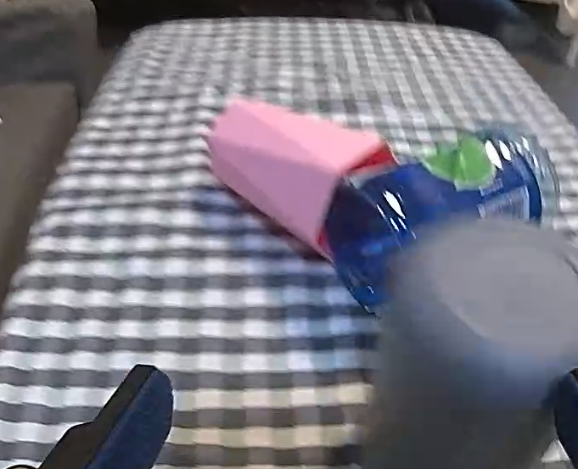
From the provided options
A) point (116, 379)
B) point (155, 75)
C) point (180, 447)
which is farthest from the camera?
point (155, 75)

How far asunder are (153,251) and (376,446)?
164mm

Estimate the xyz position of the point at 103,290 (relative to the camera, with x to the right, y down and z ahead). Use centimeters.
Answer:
(-9.6, 2.8, 25.5)

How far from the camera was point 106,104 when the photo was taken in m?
0.39

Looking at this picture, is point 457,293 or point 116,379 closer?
point 457,293

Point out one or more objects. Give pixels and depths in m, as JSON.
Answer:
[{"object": "blue bottle", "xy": [442, 201], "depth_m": 0.215}, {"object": "checked cloth", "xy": [230, 294], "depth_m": 0.256}, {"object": "pink box", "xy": [298, 167], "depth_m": 0.247}]

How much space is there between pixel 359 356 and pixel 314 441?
1.87 inches

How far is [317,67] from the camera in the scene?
1.462 feet

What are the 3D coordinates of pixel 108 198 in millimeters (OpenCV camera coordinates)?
(-111, -21, 306)

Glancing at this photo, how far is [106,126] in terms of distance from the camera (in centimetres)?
36.7

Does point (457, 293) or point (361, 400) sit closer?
point (457, 293)

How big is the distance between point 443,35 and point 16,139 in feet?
2.10

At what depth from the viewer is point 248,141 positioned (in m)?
0.27

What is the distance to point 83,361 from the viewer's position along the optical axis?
0.22m

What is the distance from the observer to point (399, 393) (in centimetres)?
13.6

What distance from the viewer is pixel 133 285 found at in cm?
25.8

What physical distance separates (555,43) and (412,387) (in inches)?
81.45

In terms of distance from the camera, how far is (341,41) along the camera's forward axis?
49.4cm
